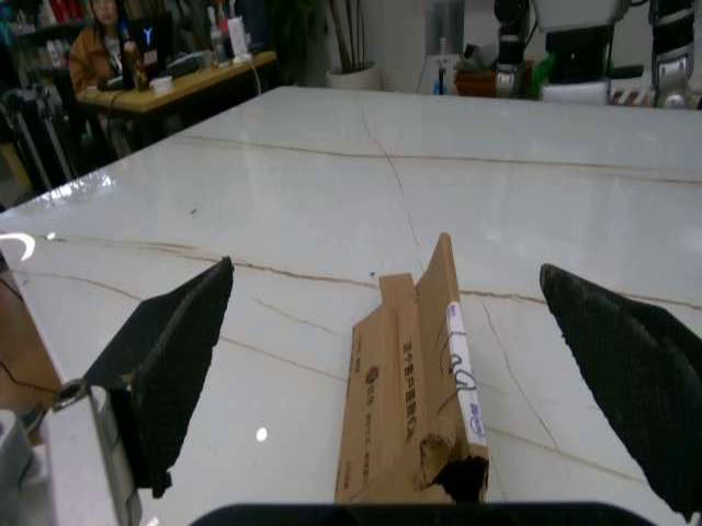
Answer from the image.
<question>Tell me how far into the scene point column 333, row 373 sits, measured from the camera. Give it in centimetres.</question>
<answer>30.7 centimetres</answer>
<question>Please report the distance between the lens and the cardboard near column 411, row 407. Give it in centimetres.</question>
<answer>24.1 centimetres</answer>
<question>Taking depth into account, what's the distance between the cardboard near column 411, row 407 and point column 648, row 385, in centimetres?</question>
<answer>17.2 centimetres</answer>
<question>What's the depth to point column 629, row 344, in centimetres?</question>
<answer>8.4 centimetres</answer>
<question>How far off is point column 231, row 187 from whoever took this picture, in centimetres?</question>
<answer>63.5 centimetres</answer>
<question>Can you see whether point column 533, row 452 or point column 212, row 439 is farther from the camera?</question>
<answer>Point column 212, row 439</answer>
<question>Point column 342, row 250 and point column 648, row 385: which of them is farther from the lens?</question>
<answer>Point column 342, row 250</answer>
